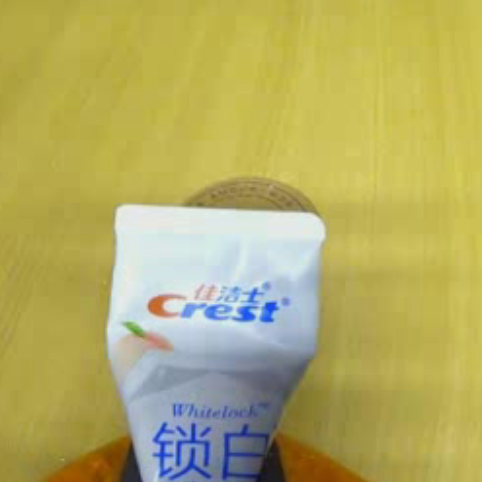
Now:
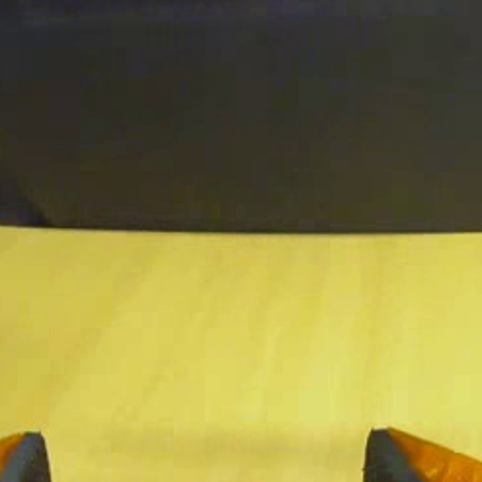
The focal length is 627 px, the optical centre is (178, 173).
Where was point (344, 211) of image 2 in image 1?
out of view
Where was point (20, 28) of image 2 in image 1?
out of view
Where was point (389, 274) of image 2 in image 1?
out of view
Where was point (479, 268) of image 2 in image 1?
out of view
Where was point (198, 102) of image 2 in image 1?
out of view
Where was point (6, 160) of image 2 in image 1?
out of view
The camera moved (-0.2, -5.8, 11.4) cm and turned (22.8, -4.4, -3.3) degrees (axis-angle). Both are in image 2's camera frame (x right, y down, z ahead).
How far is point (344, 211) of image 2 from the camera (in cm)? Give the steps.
In image 1: out of view, so can't triangulate
Depth by eye ≈ 51.3 cm
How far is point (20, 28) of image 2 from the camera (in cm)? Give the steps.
In image 1: out of view, so can't triangulate
Depth by eye ≈ 46.4 cm
